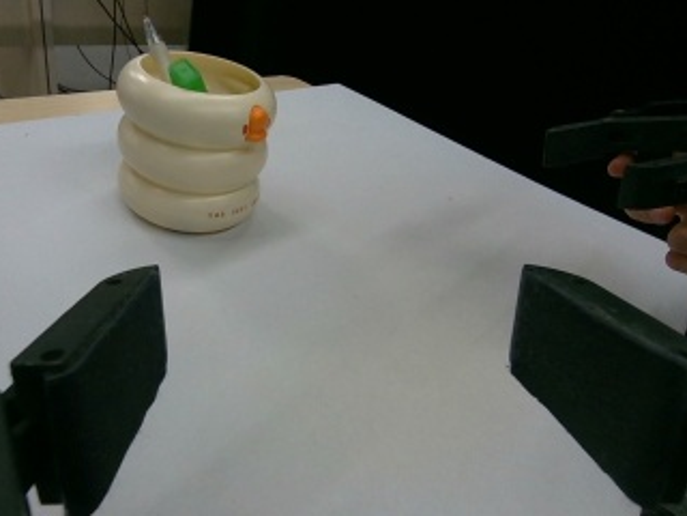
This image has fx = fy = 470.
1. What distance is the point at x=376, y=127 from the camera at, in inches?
23.3 inches
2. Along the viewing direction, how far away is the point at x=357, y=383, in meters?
0.258 meters
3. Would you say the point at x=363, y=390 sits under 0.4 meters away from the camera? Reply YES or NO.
YES
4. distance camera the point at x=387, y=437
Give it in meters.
0.237 meters
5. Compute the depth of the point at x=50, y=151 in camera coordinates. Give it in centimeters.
35.3 centimeters
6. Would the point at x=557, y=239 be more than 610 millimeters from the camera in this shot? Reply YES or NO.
NO
